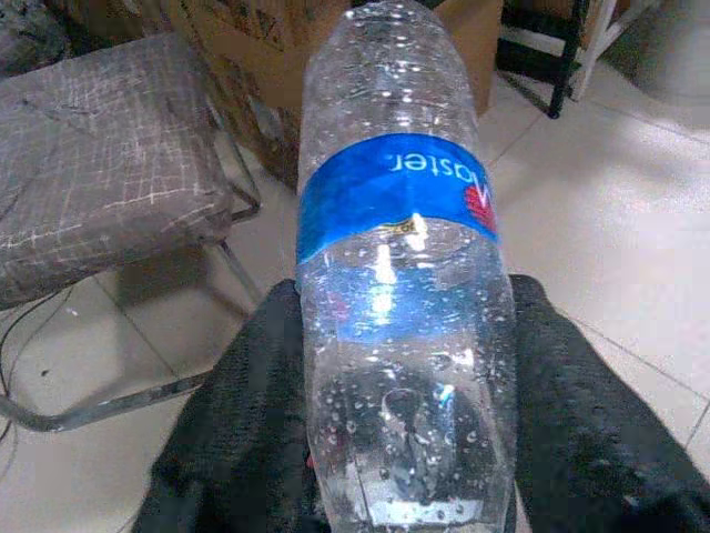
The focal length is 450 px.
Along the camera's viewing axis, the point at (391,514) is 6.8cm out.
The bottle seen at (402,278) has a depth from the camera of 7.6cm.
The nearer to the camera, of the point at (432,485) and the point at (19,303), is the point at (432,485).
The vector from the point at (139,46) to the bottle seen at (402,278) has a length of 67.4cm.
Out of the point at (69,172) and the point at (139,46), closest to the camera is the point at (69,172).
